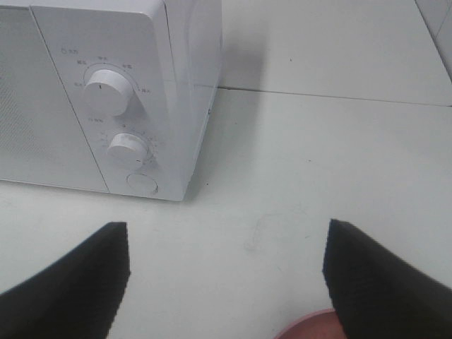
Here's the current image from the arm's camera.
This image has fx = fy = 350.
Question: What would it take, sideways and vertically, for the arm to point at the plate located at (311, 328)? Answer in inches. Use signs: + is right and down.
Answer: +3.2, +7.6

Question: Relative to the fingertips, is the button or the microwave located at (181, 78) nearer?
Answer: microwave

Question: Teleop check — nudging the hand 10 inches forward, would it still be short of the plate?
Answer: No

